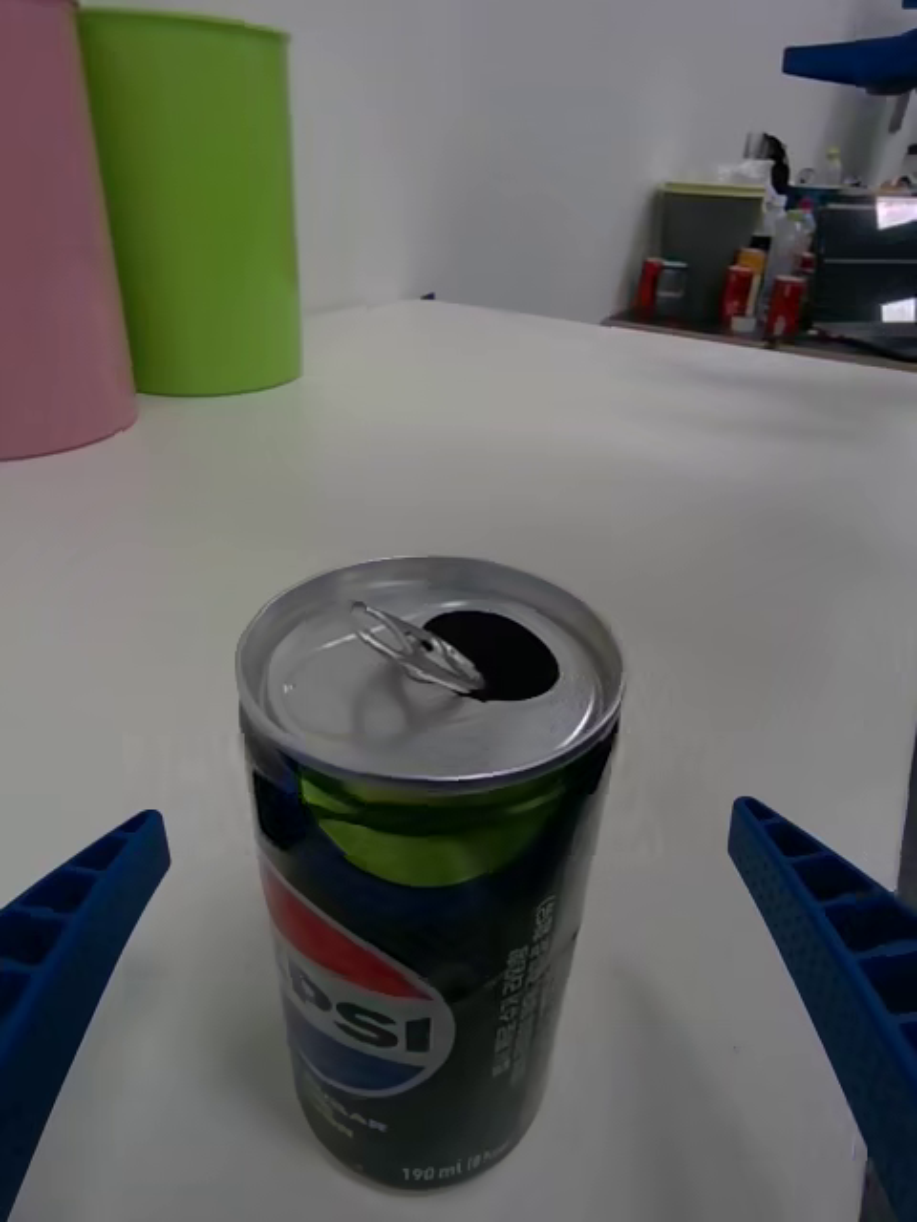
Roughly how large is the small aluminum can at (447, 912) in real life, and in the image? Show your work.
Real span ≈ 11.2 cm
Edges: (421, 558), (468, 1178)
Apparent span = √((468 - 421)² + (1178 - 558)²) = 622 px
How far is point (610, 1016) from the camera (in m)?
0.17
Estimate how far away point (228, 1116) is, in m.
0.14
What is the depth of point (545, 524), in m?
0.38
